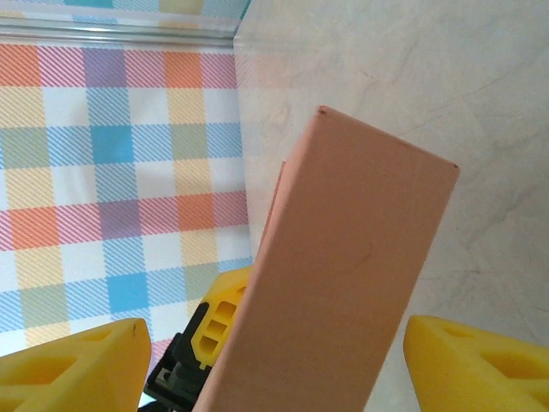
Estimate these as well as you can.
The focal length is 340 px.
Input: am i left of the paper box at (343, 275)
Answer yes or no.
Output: yes
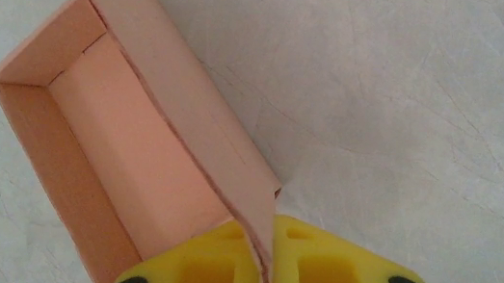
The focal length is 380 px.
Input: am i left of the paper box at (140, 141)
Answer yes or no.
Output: no
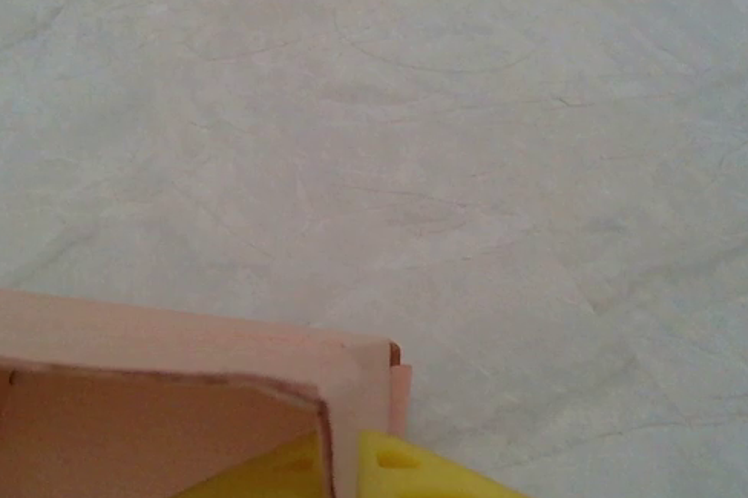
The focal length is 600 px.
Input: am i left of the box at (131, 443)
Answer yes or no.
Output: no
